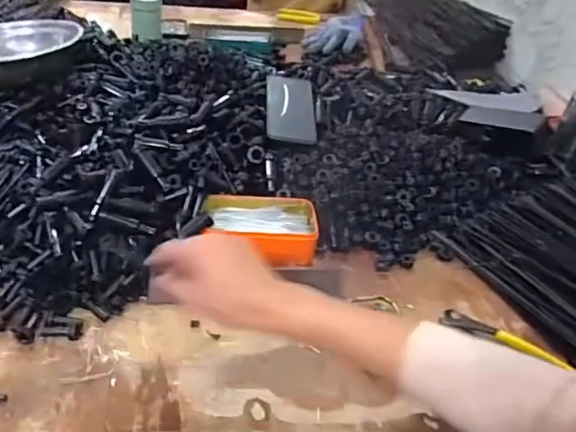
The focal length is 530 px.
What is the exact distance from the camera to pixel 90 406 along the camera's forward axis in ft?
1.572

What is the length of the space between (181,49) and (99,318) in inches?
20.15

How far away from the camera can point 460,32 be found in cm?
114.0

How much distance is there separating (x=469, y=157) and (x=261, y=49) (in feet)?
1.694

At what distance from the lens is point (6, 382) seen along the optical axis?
1.591ft

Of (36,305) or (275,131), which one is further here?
(275,131)

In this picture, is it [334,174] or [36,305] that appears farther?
[334,174]

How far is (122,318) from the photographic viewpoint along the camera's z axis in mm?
558

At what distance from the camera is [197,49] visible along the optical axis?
871 millimetres

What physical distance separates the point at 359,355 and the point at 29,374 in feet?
1.038

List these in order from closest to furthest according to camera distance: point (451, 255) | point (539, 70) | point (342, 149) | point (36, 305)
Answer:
point (36, 305), point (451, 255), point (342, 149), point (539, 70)

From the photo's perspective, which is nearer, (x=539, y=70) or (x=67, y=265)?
(x=67, y=265)

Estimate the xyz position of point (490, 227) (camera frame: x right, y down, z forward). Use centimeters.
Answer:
(25.9, 1.5, 72.2)

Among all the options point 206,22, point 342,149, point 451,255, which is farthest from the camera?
point 206,22

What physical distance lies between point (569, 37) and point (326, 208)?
0.576 m

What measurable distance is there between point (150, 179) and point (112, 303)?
15.4cm

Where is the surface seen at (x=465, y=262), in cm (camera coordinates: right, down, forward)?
(21.9, 5.8, 69.5)

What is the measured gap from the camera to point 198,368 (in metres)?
0.530

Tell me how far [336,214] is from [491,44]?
64.2 cm

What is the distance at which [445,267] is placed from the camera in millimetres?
683

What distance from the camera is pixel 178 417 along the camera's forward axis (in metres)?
0.485

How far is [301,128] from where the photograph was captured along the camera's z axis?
790 mm

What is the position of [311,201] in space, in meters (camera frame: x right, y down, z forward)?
(0.029, -0.019, 0.693)
